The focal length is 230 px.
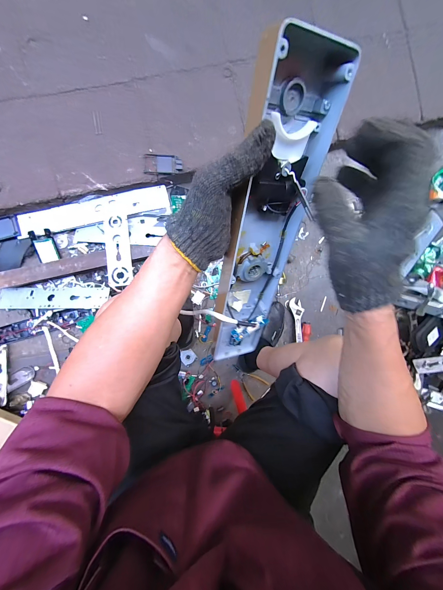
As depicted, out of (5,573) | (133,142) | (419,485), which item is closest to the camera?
(5,573)

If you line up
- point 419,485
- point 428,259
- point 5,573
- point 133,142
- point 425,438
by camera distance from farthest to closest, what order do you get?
point 428,259 → point 133,142 → point 425,438 → point 419,485 → point 5,573

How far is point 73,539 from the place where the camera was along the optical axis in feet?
0.500

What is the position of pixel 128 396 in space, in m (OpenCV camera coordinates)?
(-0.098, 0.107, 0.242)

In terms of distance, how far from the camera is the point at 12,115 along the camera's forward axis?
748 millimetres

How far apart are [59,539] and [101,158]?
878 mm

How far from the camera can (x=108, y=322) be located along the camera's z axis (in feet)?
0.767

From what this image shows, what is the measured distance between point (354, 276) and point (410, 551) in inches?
9.75

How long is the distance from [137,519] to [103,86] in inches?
42.79

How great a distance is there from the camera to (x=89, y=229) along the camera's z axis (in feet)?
2.512

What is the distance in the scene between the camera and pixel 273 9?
882 millimetres

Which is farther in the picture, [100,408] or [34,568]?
[100,408]

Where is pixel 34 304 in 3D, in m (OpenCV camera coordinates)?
(-0.627, 0.033, 0.767)

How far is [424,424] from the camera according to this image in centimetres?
26.6

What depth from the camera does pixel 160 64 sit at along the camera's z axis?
0.765 meters

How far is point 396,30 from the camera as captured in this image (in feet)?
2.653

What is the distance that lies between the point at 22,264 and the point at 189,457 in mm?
870

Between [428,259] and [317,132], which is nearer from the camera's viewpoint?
[317,132]

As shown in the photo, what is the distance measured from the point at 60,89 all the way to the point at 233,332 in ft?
3.296

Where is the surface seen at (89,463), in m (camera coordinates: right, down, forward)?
(-0.104, 0.132, 0.179)

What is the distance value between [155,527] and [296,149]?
1.149 ft

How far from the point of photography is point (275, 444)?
0.401 meters

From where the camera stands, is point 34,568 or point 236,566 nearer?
point 34,568
